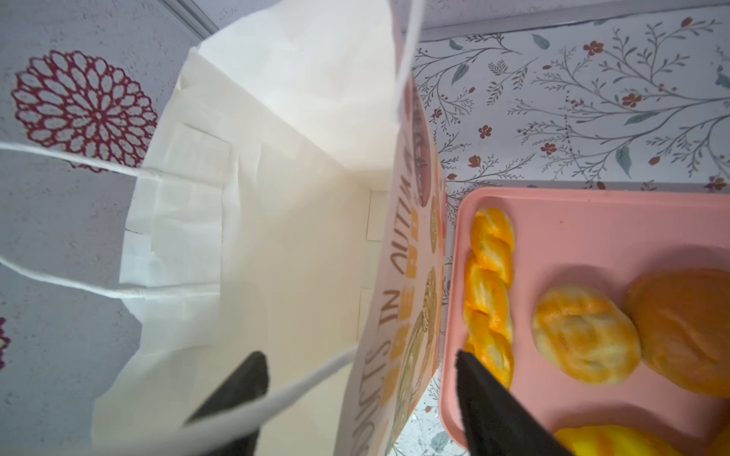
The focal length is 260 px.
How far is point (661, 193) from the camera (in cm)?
24.8
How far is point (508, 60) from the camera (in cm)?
34.1
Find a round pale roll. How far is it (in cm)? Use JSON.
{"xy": [584, 333], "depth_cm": 22.1}
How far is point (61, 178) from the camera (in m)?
0.389
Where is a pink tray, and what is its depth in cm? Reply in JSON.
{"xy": [594, 239], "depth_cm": 26.6}
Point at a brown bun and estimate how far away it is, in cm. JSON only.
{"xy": [660, 312], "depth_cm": 21.2}
